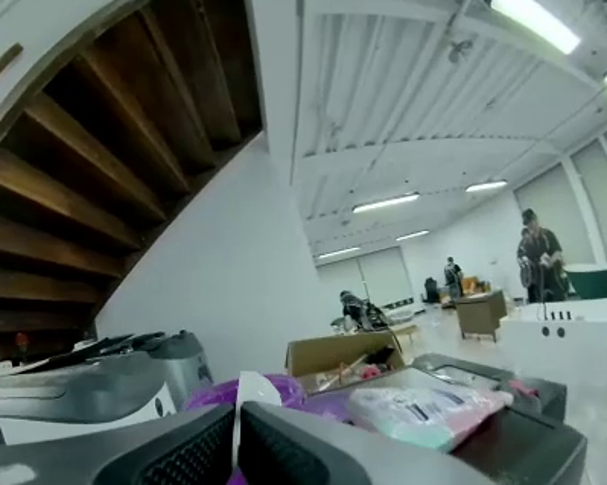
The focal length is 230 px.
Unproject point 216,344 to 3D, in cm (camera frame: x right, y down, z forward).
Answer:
(-57.3, 68.8, 137.3)

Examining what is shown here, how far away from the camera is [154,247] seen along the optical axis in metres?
1.462

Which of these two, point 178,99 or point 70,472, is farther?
point 178,99

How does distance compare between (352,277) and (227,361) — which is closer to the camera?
(227,361)

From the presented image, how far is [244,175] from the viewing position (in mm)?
1748

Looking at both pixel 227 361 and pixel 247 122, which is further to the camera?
pixel 247 122

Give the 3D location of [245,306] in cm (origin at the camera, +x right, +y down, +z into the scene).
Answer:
(-38.7, 43.3, 148.9)

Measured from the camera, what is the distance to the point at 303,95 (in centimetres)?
149.2

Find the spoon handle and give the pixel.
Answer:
(236, 450)

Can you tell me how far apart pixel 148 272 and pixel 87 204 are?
0.678 m

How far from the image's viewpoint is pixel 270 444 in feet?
0.207

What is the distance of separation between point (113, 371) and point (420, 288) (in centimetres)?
494.8

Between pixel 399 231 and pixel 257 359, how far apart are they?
396.6 centimetres

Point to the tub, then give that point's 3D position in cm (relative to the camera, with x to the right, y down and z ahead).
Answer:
(324, 405), at (7.0, 38.3, 47.5)

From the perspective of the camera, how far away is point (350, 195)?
3.758m

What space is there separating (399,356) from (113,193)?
175.9 centimetres

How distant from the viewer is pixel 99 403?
0.252m

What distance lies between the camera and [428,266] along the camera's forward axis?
4.516 m

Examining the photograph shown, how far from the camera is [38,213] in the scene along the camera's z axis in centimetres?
63.1
